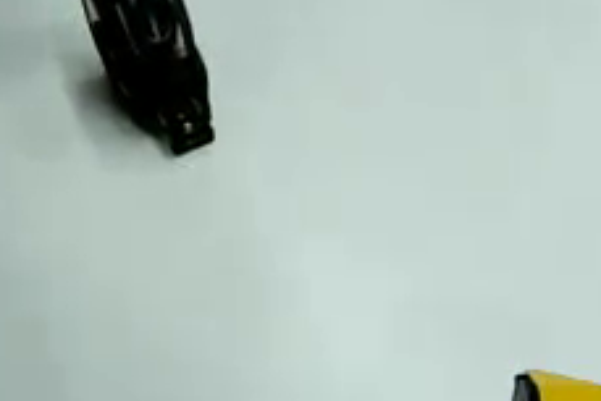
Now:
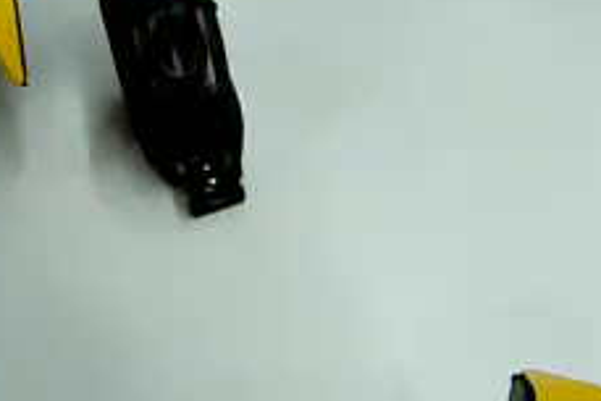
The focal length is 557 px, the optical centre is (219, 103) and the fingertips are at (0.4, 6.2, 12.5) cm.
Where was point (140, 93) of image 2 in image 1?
[121, 59]
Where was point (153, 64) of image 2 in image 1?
[135, 32]
